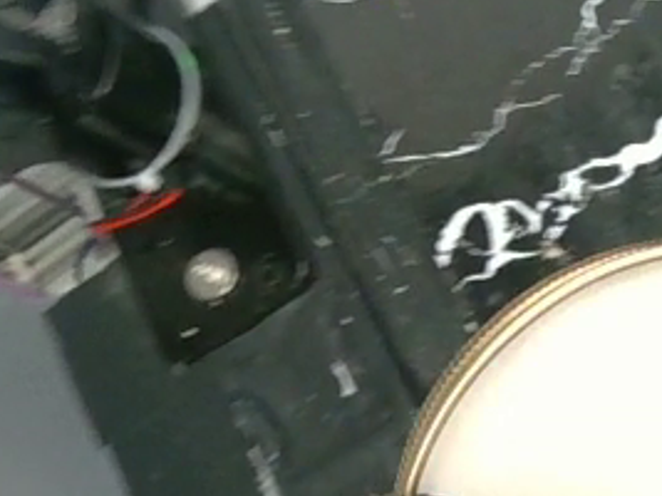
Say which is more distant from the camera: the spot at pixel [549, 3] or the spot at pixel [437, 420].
The spot at pixel [549, 3]
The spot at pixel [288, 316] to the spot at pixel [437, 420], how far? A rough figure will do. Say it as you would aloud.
Twenty-six centimetres
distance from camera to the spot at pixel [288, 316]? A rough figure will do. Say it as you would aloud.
Forty-one centimetres
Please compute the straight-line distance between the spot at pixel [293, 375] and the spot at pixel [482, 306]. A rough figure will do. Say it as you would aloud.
Eight centimetres
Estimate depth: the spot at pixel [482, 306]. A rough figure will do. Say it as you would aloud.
Thirty-seven centimetres
